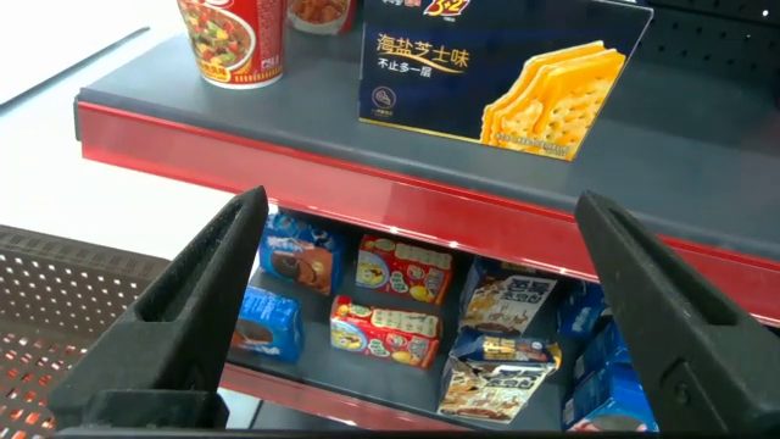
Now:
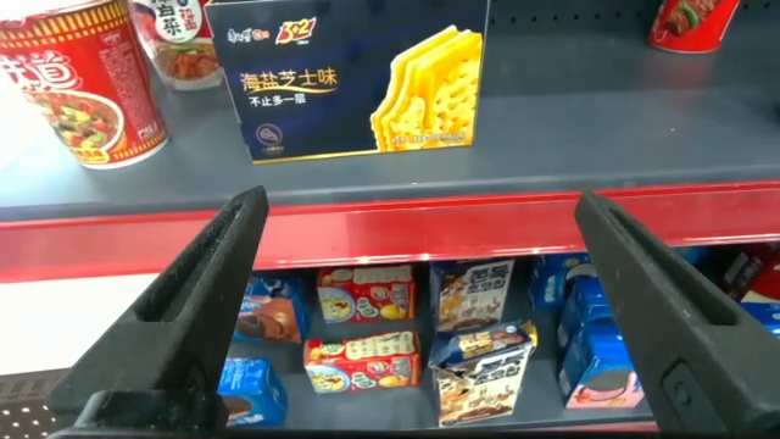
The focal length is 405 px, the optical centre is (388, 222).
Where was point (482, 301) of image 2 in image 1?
[511, 310]
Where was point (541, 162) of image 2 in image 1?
[637, 199]
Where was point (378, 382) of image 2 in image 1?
[391, 354]
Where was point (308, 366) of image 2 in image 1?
[334, 319]
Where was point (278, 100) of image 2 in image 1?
[405, 68]
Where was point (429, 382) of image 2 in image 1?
[439, 369]
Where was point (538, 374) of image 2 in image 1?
[545, 396]
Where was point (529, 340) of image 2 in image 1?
[552, 362]
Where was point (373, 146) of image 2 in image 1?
[476, 136]
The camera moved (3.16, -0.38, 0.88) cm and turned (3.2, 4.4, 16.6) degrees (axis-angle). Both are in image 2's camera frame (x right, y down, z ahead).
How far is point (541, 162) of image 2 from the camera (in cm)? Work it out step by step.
Same point in image 1: (637, 199)
Lens distortion: small
With the camera's turn undone = (637, 199) rotated by (-3.2, -4.4, -16.6) degrees = (582, 159)
Shift in x = 582 - 541 = 41 px
Pixels from centre = 582 - 388 = 194 px
Depth = (focal length * move right - pixels from centre * move ahead) / shift = (405 * 3.16 - 194 * 0.88) / 41 = (1279.8 - 170.72) / 41 = 1109.08 / 41 = 27.1 cm
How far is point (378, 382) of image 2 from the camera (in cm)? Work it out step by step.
Same point in image 1: (391, 354)
Lens distortion: small
With the camera's turn undone = (391, 354) rotated by (-3.2, -4.4, -16.6) degrees = (402, 377)
Shift in x = 402 - 378 = 24 px
Pixels from centre = 402 - 388 = 14 px
Depth = (focal length * move right - pixels from centre * move ahead) / shift = (405 * 3.16 - 14 * 0.88) / 24 = (1279.8 - 12.32) / 24 = 1267.48 / 24 = 52.8 cm
